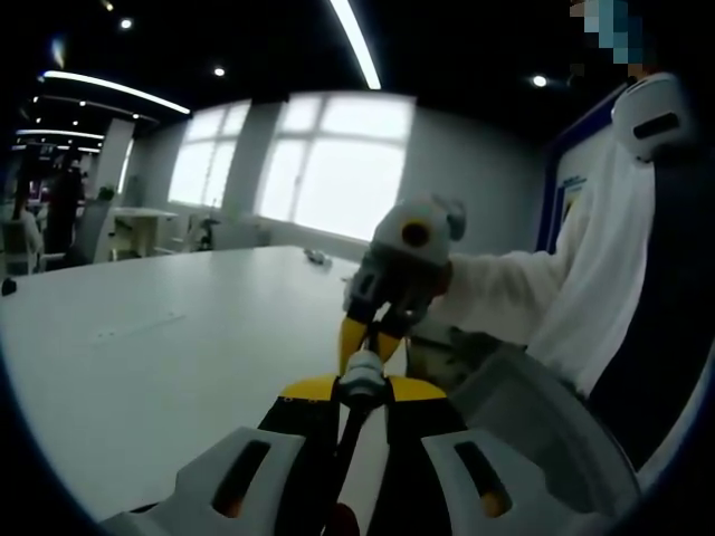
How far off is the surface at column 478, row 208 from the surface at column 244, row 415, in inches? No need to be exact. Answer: 96 in
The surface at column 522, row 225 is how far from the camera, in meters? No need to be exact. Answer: 2.02 m
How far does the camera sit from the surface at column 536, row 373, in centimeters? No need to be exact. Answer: 18 cm
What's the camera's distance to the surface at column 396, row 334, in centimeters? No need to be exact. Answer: 20 cm
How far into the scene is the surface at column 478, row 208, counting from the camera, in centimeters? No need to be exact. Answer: 212 cm
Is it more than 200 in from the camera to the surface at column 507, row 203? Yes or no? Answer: no
